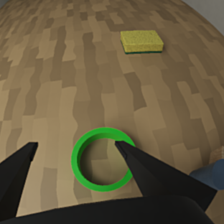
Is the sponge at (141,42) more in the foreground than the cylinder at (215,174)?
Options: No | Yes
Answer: No
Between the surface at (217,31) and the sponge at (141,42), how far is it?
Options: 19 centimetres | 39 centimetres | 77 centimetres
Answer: 39 centimetres
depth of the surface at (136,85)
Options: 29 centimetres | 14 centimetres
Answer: 29 centimetres
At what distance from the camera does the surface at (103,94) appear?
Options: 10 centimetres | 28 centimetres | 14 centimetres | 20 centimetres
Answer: 28 centimetres
